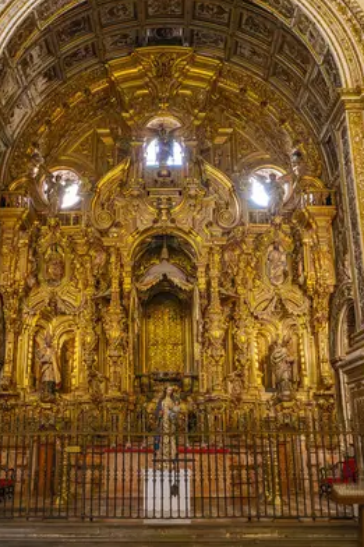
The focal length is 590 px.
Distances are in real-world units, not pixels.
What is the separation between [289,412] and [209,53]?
9.25 meters

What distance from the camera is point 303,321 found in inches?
585

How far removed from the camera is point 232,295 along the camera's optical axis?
15.4 meters

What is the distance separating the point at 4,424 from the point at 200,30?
10258 millimetres

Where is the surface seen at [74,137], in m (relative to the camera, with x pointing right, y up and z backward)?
(-3.00, 3.79, -16.36)

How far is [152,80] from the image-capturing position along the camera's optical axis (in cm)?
1605

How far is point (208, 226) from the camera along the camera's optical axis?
52.0 feet

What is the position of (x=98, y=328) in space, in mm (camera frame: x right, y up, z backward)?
(-2161, -1419, -15168)

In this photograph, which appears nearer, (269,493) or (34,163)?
(269,493)

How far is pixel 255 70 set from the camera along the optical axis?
1497 cm

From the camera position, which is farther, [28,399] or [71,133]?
[71,133]

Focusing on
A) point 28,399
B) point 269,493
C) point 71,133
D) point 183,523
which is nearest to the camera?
point 183,523

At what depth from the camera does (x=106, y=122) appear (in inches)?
652

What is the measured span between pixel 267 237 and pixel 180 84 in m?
4.86

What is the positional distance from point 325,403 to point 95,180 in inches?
326

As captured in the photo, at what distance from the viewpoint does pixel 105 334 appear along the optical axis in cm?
1518

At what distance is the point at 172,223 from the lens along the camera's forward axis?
15831mm

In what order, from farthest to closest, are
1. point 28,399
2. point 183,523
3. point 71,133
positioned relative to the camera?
point 71,133 > point 28,399 > point 183,523

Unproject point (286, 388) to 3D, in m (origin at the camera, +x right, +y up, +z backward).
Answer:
(2.49, -2.75, -14.26)

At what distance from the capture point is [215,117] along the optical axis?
54.8ft

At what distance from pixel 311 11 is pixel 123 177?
7045 millimetres

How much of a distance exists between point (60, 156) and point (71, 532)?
10801 millimetres
